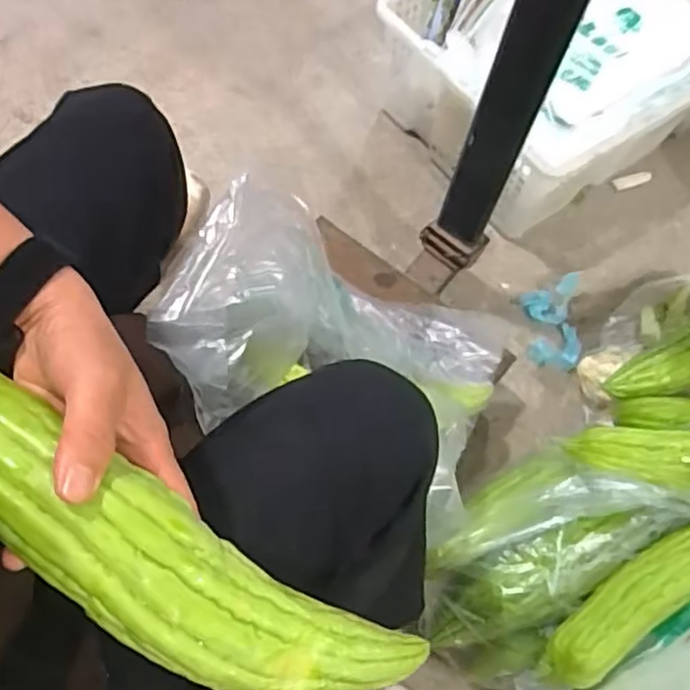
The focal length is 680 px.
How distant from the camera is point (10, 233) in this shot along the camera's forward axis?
32.1cm

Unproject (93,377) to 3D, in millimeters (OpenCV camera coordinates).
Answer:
(-109, 15, 284)

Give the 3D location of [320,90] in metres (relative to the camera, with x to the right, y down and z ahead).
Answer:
(-0.048, -0.393, 1.157)

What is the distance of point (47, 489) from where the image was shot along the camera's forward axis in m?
0.27

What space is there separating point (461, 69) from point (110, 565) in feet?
3.42

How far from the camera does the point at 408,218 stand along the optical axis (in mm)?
1061

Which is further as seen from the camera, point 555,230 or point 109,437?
point 555,230

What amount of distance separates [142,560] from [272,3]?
1138 millimetres

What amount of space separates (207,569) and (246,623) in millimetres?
28

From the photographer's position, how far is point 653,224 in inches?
42.75

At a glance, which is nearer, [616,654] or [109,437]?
[109,437]

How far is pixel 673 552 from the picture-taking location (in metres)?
0.70

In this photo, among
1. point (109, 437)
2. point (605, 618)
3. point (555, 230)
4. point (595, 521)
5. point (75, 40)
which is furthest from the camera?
point (75, 40)

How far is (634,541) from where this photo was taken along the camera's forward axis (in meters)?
0.72

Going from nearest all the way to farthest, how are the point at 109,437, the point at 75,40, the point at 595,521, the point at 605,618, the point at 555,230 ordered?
the point at 109,437 < the point at 605,618 < the point at 595,521 < the point at 555,230 < the point at 75,40

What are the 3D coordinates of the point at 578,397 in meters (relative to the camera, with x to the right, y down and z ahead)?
(0.294, 0.076, 0.925)

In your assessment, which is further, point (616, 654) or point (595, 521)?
point (595, 521)

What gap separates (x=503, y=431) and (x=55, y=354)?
707 millimetres

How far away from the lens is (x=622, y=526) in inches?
28.15

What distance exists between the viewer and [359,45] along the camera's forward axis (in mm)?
1219

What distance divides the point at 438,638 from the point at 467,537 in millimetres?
111

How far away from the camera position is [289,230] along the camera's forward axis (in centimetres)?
60.0

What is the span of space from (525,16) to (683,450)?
0.43m
